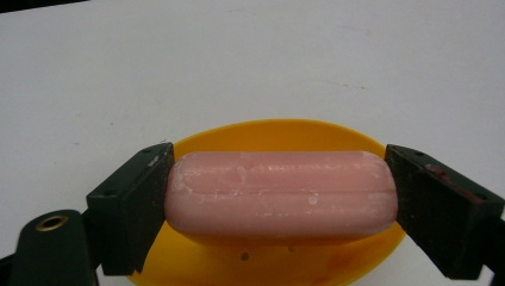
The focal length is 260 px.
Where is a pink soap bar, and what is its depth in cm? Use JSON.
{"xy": [285, 198], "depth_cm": 7.7}
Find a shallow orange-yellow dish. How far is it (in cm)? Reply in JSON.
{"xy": [185, 263], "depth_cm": 13.4}
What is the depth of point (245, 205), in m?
0.076
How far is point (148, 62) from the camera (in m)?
0.224
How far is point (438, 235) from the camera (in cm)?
7.0
